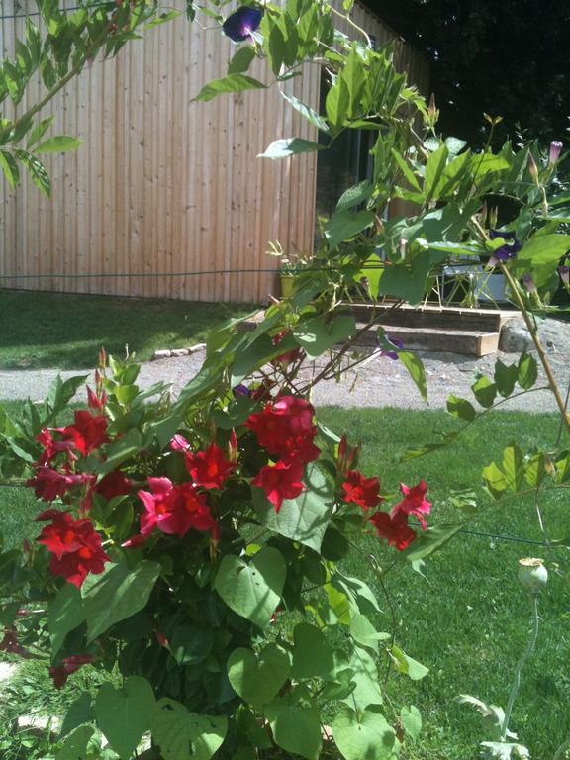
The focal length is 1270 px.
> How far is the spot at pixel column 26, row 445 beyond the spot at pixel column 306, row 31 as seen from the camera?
~0.9 ft
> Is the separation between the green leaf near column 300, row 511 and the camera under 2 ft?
no
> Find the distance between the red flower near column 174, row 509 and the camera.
~4.6 ft
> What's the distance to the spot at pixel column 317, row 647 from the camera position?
~4.8 ft
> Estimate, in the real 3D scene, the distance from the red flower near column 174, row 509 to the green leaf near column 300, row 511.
~0.5 ft
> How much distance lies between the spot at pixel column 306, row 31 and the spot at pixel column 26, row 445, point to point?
~2.1 ft
